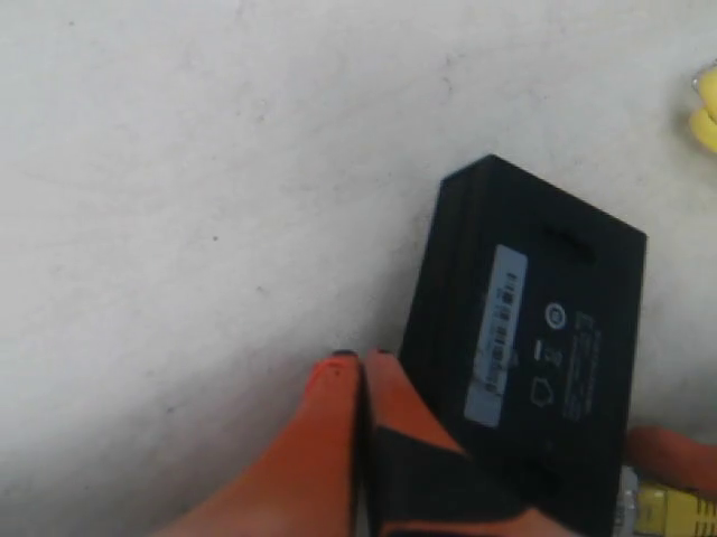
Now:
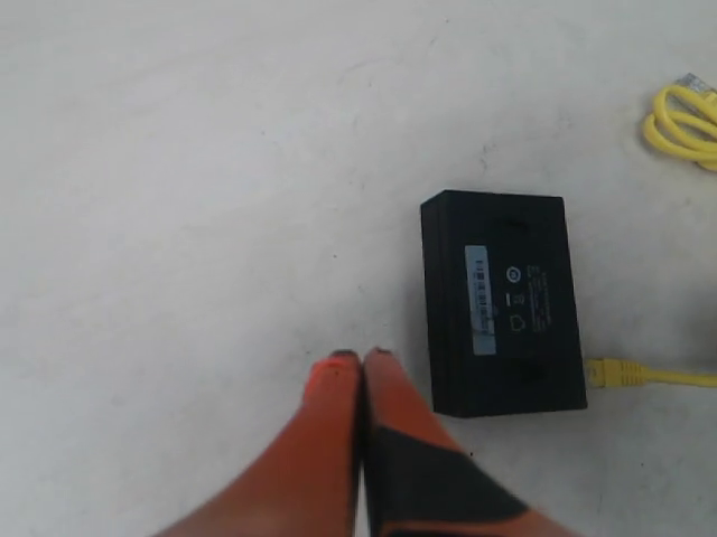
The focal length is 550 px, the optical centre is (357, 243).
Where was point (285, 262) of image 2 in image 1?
[118, 249]
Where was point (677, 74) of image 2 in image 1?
out of view
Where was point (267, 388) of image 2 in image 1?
[89, 479]
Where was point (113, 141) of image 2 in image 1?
out of view
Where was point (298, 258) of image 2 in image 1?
[144, 242]
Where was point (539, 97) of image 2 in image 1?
out of view
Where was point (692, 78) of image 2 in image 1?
out of view
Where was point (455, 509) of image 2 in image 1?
on the gripper
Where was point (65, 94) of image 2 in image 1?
out of view
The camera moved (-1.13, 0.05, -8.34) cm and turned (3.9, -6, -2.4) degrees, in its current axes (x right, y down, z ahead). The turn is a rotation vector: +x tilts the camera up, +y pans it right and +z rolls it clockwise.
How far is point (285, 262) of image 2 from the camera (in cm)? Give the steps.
Match in image 1: (118, 249)
Lens distortion: small
Without the rotation = (118, 249) rotated by (-3.9, 6, 2.4) degrees = (182, 277)
Parallax in x = 182 - 285 = -103 px
Pixels from centre = 182 - 357 = -175 px
Depth = (focal length * move right - pixels from centre * move ahead) / parallax = (550 * (-1.13) - (-175) * (-8.34)) / (-103) = (-621.5 - 1459.5) / (-103) = -2081 / (-103) = 20.2 cm
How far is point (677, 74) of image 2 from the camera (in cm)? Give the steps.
Match in image 1: out of view, so can't triangulate
Depth by eye ≈ 29.5 cm
